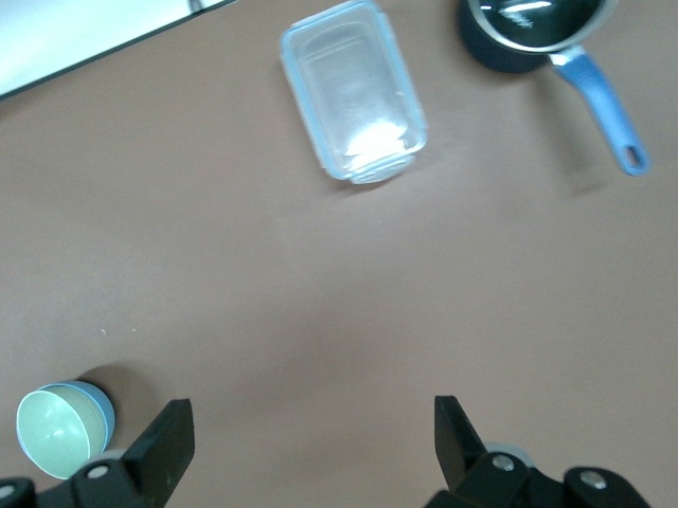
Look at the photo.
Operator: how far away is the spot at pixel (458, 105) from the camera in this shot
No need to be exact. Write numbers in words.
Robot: fifty-seven centimetres
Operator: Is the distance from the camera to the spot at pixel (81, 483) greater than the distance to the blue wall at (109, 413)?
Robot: no
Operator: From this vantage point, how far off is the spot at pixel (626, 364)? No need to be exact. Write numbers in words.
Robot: fifty-nine centimetres
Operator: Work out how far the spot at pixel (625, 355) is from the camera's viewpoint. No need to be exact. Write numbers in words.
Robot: fifty-nine centimetres
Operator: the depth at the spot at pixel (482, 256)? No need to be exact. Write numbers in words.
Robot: fifty-eight centimetres
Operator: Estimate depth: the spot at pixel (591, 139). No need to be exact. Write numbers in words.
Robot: fifty-six centimetres
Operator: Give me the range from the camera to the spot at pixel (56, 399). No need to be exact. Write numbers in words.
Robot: fifty-five centimetres
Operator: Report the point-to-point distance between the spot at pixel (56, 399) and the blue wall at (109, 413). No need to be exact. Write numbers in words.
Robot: seven centimetres
